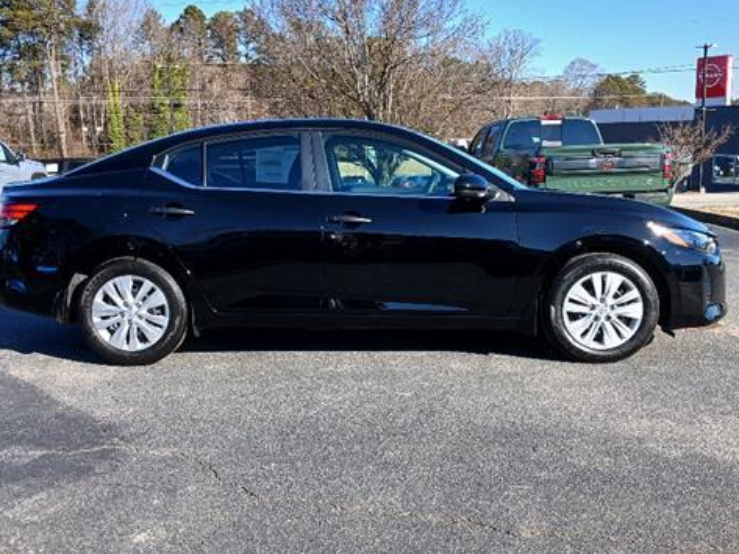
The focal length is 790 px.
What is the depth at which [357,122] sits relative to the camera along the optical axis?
5.32m

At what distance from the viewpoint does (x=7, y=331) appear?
6204 millimetres

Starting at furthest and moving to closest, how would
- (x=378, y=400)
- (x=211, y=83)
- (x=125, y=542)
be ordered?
(x=211, y=83) → (x=378, y=400) → (x=125, y=542)

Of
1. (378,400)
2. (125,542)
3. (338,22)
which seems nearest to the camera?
(125,542)

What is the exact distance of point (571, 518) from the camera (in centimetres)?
319

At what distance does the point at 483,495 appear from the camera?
338 cm

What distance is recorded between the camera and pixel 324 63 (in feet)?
71.7

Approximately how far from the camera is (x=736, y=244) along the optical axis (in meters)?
10.9

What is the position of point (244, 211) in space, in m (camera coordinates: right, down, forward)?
(-0.81, -0.43, 5.12)

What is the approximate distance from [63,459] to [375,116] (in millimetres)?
19270

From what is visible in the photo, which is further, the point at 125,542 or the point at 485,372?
the point at 485,372

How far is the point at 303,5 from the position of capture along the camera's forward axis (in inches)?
844

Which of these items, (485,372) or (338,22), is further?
(338,22)

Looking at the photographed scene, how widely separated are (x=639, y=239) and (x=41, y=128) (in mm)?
44421

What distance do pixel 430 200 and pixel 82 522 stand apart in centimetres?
289

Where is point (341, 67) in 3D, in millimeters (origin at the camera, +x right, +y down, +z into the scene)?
(-781, -5808, 21821)

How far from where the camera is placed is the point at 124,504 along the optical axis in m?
3.34

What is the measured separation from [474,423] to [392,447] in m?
0.52

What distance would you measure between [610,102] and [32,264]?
7866cm

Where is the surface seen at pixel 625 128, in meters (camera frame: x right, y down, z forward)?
(15.70, -9.11, 48.61)

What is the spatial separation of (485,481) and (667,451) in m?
0.97

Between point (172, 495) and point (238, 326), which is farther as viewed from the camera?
point (238, 326)

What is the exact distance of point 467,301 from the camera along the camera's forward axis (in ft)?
16.9
